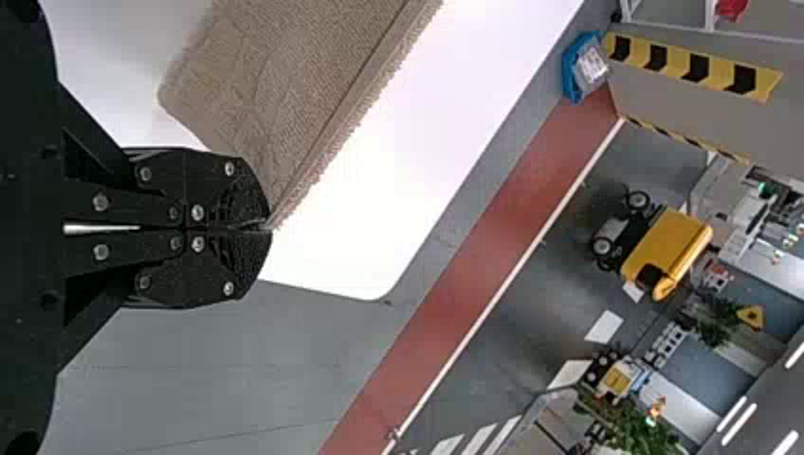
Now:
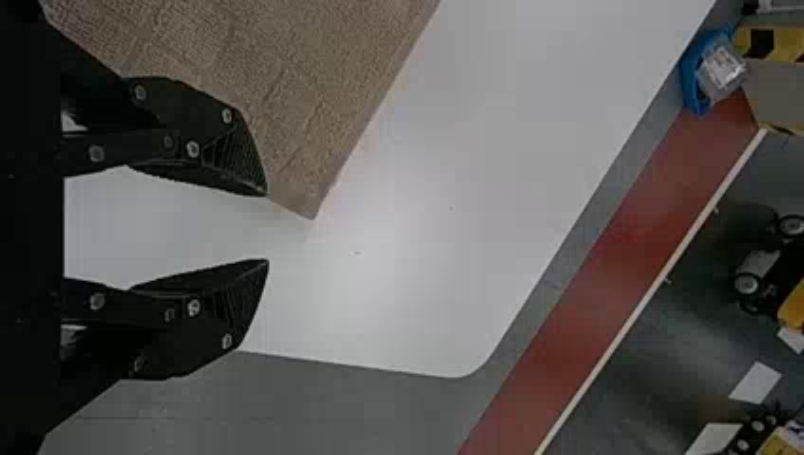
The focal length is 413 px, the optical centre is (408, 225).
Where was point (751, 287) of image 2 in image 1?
[605, 248]
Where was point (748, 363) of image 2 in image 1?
[599, 310]
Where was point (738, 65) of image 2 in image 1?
[604, 65]
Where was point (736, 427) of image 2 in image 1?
[588, 363]
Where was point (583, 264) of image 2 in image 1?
[474, 226]
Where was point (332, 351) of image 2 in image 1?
[287, 277]
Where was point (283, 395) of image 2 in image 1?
[198, 342]
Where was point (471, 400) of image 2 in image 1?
[373, 345]
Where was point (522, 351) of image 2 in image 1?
[420, 301]
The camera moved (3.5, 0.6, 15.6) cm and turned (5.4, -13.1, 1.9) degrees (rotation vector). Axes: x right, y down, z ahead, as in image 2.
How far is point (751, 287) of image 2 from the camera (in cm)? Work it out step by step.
Match in image 1: (605, 248)
Lens distortion: small
Corrected for the turn = (605, 248) rotated by (-5.4, 13.1, -1.9) degrees = (742, 285)
Disparity in x = 742 - 751 = -9 px, too small to triangulate
Depth ≈ 310.2 cm
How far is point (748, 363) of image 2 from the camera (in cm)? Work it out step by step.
Match in image 1: (599, 310)
Lens distortion: small
Corrected for the turn = (599, 310) rotated by (-5.4, 13.1, -1.9) degrees = (741, 359)
Disparity in x = 741 - 748 = -7 px, too small to triangulate
Depth ≈ 476.8 cm
